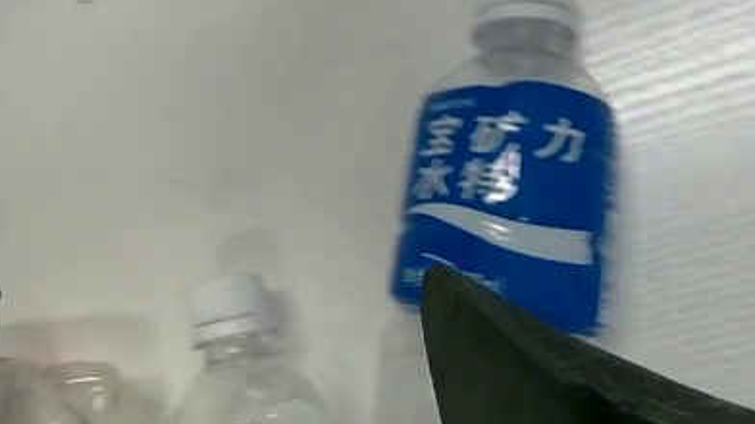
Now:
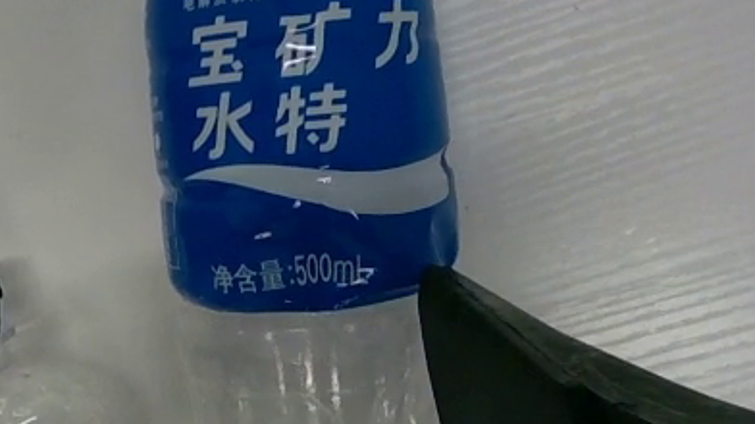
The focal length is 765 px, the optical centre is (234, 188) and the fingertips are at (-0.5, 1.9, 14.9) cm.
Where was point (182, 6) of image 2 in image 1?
[428, 109]
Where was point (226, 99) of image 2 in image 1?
[435, 162]
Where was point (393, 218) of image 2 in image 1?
[529, 258]
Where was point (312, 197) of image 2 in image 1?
[474, 231]
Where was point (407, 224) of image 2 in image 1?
[541, 268]
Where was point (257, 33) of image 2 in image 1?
[466, 127]
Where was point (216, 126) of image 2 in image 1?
[427, 179]
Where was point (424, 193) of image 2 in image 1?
[561, 251]
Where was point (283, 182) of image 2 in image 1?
[456, 216]
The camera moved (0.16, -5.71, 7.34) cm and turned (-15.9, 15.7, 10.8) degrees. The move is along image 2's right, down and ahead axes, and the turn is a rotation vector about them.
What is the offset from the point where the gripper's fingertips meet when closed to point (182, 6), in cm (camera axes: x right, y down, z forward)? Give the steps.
Same point in image 1: (428, 109)
Lens distortion: small
Corrected for the turn = (428, 109) rotated by (15.9, -15.7, -10.8) degrees = (181, -130)
Disparity in y = -130 - 6 = -136 px
Pixels from centre = -130 - 188 = -318 px
Depth = (focal length * move down - pixels from centre * move ahead) / disparity = (765 * (-5.71) - (-318) * 7.34) / (-136) = (-4368.15 - (-2334.12)) / (-136) = -2034.03 / (-136) = 15.0 cm
Right of the camera = (x - centre x) * depth / focal length = (182 - 234) * 15.0 / 765 = -1.0 cm
Down from the camera = (y - centre y) * depth / focal length = (6 - 188) * 15.0 / 765 = -3.6 cm
Offset = (right, down, depth) - fingertips = (-1.0, -3.6, 15.0) - (-0.5, 1.9, 14.9) = (-0.5, -5.5, 0.1) cm
Would the fingertips close on that exact spot? no
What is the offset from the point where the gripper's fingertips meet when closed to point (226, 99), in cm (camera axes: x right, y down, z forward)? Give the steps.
Same point in image 1: (435, 162)
Lens distortion: small
Corrected for the turn = (435, 162) rotated by (15.9, -15.7, -10.8) degrees = (197, -73)
Disparity in y = -73 - 99 = -172 px
Pixels from centre = -73 - 188 = -261 px
Depth = (focal length * move down - pixels from centre * move ahead) / disparity = (765 * (-5.71) - (-261) * 7.34) / (-172) = (-4368.15 - (-1915.74)) / (-172) = -2452.41 / (-172) = 14.3 cm
Right of the camera = (x - centre x) * depth / focal length = (226 - 234) * 14.3 / 765 = -0.1 cm
Down from the camera = (y - centre y) * depth / focal length = (99 - 188) * 14.3 / 765 = -1.7 cm
Offset = (right, down, depth) - fingertips = (-0.1, -1.7, 14.3) - (-0.5, 1.9, 14.9) = (0.4, -3.6, -0.6) cm
Would the fingertips close on that exact spot? no
